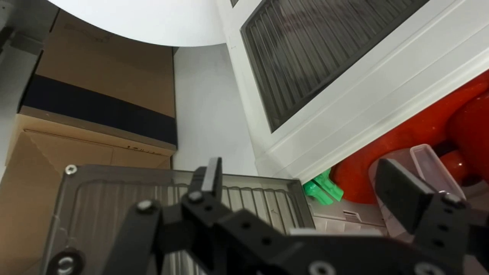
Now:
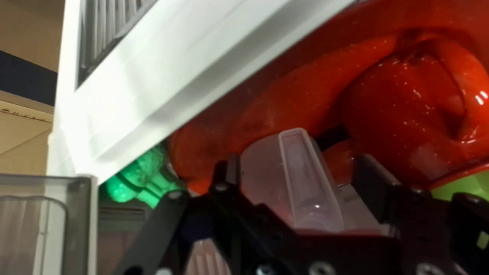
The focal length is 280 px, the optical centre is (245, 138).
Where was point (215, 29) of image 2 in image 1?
[383, 97]
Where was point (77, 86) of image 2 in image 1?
[272, 130]
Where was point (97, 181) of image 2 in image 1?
[301, 183]
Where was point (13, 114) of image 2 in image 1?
[142, 152]
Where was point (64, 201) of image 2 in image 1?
[288, 193]
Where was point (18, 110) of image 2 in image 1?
[146, 149]
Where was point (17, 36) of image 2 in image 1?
[141, 92]
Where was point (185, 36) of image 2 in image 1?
[362, 101]
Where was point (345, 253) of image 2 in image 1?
on the gripper
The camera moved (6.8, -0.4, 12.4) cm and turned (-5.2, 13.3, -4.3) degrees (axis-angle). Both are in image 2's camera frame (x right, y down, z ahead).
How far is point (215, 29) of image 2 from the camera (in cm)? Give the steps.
Same point in image 1: (383, 97)
Lens distortion: small
Without the rotation = (383, 97) rotated by (5.2, -13.3, 4.3) degrees = (314, 83)
Shift in x = 314 - 215 = 99 px
Pixels from centre = 314 - 245 = 69 px
Depth = (focal length · move right - pixels from centre · move ahead) / shift = (280 · 6.8 - 69 · 12.4) / 99 = (1904 - 855.6) / 99 = 1048.4 / 99 = 10.6 cm
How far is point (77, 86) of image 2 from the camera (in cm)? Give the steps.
Same point in image 1: (272, 130)
Lens distortion: small
Without the rotation = (272, 130) rotated by (5.2, -13.3, 4.3) degrees = (208, 104)
Shift in x = 208 - 77 = 131 px
Pixels from centre = 208 - 245 = -37 px
Depth = (focal length · move right - pixels from centre · move ahead) / shift = (280 · 6.8 - (-37) · 12.4) / 131 = (1904 - (-458.8)) / 131 = 2362.8 / 131 = 18.0 cm
